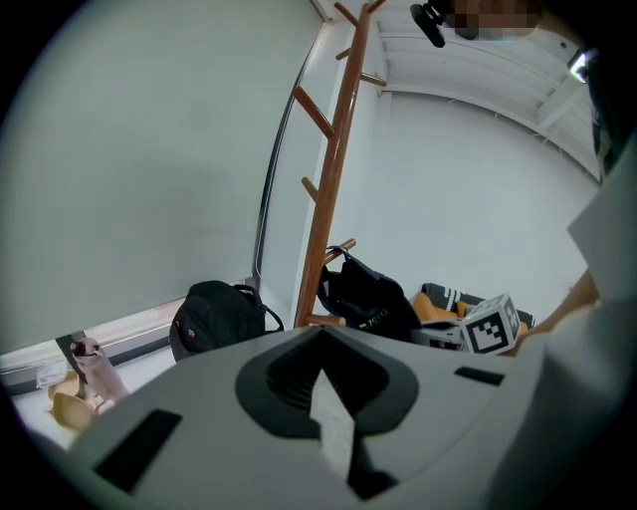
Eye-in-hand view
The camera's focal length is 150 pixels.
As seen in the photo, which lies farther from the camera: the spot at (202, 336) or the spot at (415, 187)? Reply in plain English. Of the spot at (202, 336) and the spot at (415, 187), the one sitting further away is the spot at (415, 187).
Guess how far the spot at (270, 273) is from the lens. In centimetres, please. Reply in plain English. Seen from the camera, the spot at (270, 273) lies at a depth of 77.2 centimetres.
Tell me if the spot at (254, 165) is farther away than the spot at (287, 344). yes
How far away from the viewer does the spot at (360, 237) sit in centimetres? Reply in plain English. The range from the camera to the spot at (360, 237) is 140.5 centimetres.
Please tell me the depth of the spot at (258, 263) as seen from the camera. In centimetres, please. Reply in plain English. The distance from the camera to the spot at (258, 263) is 78.2 centimetres.
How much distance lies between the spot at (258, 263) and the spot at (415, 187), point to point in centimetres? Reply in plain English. The distance separating the spot at (258, 263) and the spot at (415, 187) is roughly 138.8 centimetres.
